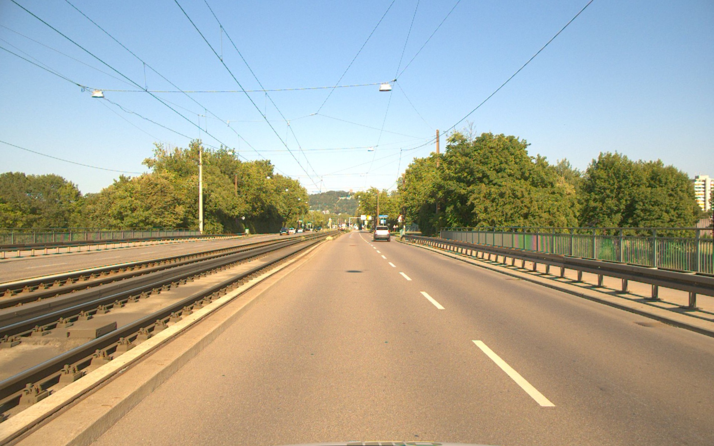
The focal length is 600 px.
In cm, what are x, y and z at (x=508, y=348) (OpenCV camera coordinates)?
(187, 158, 771)

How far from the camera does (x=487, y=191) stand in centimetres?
5512

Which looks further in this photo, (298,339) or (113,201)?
(113,201)

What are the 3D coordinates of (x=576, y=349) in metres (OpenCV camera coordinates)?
(2.72, 1.58, 7.66)

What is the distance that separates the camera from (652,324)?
985 centimetres

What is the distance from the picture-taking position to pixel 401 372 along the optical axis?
629cm

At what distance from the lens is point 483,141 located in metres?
60.7

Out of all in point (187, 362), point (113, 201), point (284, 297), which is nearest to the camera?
point (187, 362)

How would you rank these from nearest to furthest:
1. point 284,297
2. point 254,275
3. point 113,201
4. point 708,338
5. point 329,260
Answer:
point 708,338 < point 284,297 < point 254,275 < point 329,260 < point 113,201

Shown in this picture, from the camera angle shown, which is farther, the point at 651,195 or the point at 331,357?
the point at 651,195

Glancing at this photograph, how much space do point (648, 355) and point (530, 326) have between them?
2176 mm

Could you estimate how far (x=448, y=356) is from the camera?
7.01m

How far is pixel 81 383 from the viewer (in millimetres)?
5352

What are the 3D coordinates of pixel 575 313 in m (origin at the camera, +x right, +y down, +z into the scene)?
(3.83, 1.62, 10.82)

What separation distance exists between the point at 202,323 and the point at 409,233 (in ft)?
171

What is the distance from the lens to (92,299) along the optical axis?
38.3 feet

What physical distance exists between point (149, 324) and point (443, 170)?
57.0 meters

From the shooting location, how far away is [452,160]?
200ft

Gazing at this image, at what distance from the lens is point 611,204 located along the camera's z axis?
260 ft

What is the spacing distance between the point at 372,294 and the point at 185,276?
5455 mm

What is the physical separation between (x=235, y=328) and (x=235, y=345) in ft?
3.52

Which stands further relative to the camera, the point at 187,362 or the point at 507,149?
the point at 507,149

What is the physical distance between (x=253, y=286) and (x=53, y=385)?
24.4 feet
